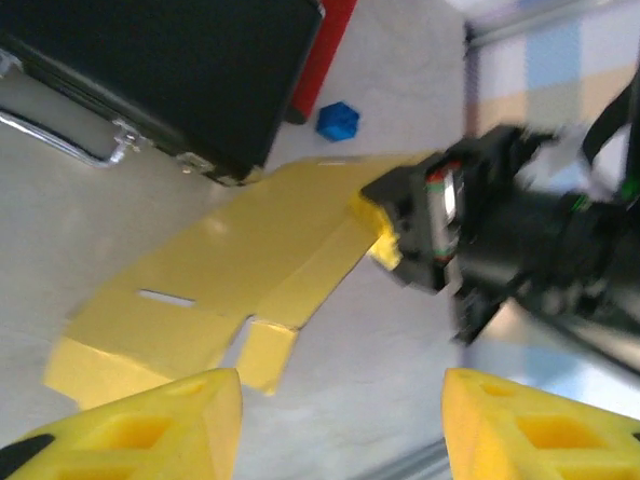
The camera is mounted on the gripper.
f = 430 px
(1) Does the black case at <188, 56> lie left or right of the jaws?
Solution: Easy: left.
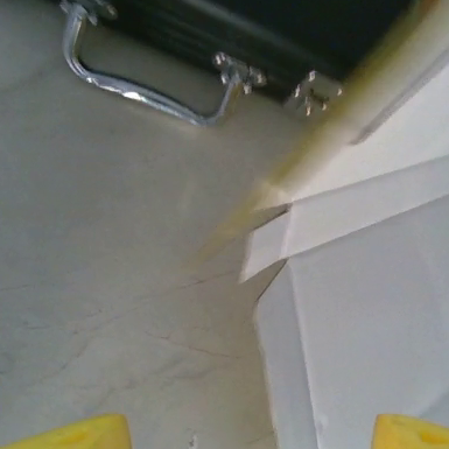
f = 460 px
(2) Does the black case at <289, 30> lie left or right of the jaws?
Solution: Easy: right.
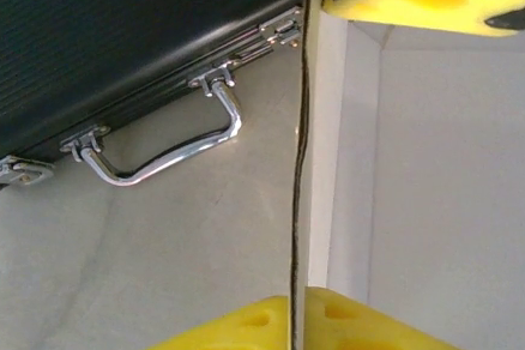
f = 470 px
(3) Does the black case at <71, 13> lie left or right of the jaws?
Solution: Easy: left.
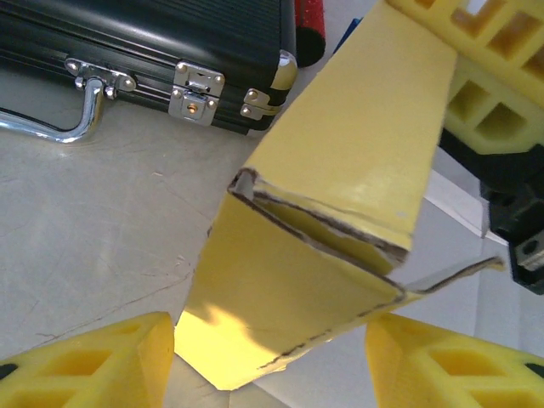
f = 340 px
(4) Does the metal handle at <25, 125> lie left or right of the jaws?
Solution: Easy: left.
